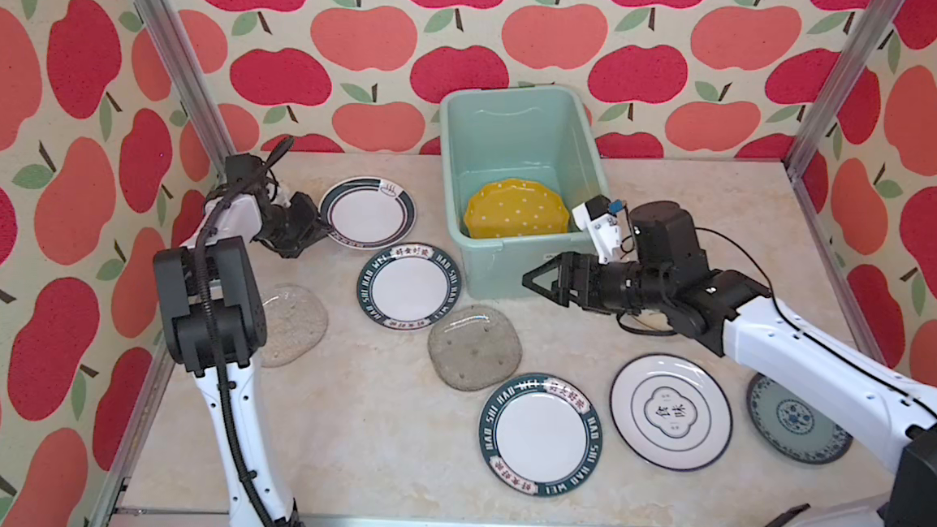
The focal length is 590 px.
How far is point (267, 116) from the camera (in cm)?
118.8
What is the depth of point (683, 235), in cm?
63.9
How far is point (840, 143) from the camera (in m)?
1.122
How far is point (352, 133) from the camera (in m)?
1.220
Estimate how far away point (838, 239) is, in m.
1.131
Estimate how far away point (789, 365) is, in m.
0.533
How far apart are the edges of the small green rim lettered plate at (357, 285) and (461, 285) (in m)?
0.181
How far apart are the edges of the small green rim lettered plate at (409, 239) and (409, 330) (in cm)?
17.1
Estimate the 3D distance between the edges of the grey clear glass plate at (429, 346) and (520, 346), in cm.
14.9
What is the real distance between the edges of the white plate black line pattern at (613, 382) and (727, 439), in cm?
17.8
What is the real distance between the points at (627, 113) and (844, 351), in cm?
74.6
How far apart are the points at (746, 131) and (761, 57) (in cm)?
17.9
